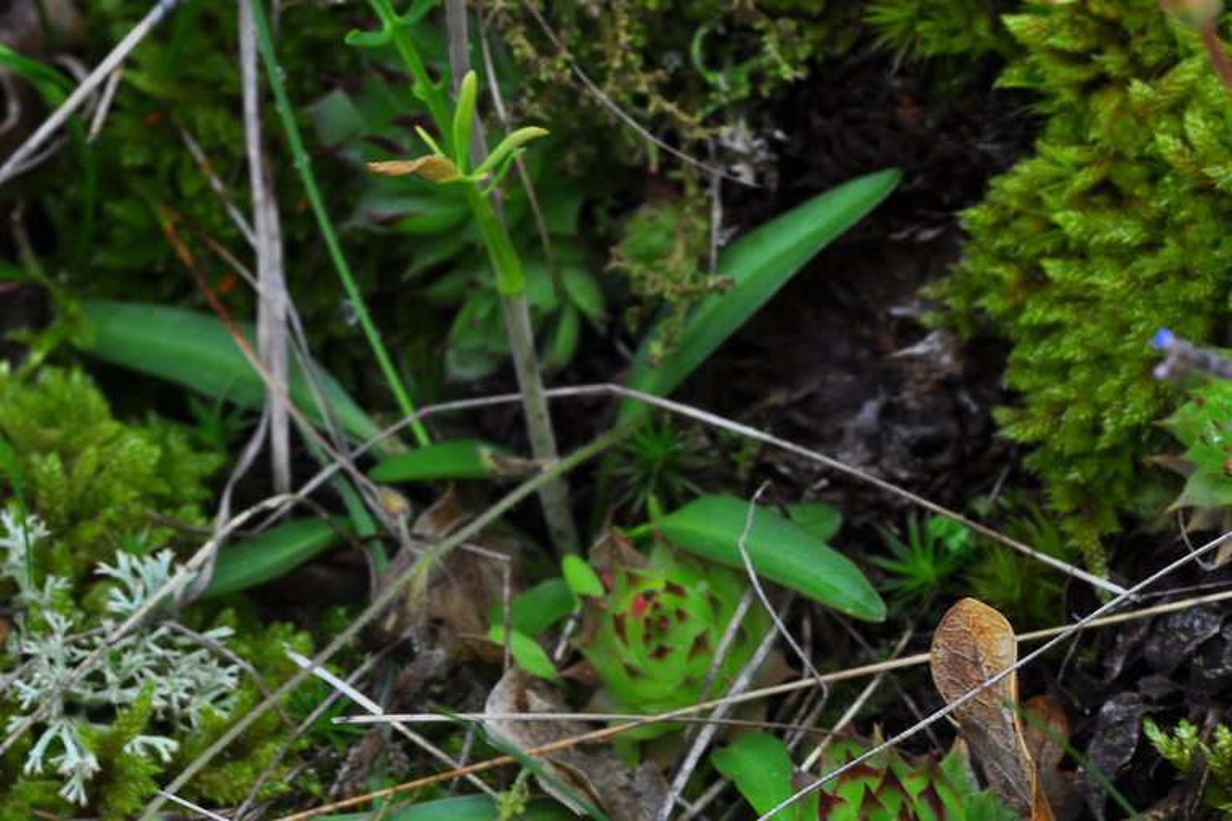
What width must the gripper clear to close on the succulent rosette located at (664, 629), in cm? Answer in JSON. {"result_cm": 4}
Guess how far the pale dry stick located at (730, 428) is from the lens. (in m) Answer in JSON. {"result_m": 0.26}
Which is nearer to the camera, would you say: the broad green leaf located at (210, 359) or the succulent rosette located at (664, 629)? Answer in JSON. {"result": "succulent rosette"}
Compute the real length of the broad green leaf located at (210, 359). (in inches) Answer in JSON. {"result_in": 3}
